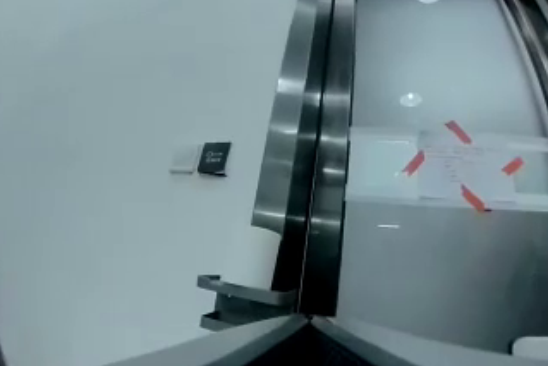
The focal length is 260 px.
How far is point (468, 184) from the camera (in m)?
0.69
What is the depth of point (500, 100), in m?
0.74
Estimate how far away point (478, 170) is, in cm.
69.0
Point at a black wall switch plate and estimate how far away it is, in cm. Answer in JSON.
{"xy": [215, 153], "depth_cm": 66.7}
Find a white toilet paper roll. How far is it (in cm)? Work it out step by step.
Position in the image: (249, 267)
Edge pixels: (245, 286), (257, 227)
Size in pixels = sqrt((257 - 245)^2 + (286 - 227)^2) = 60 px
Actual size: about 10.5 cm
Distance from the camera = focal length * actual size / size in pixels = 260 * 10.5 / 60 = 45.5 cm
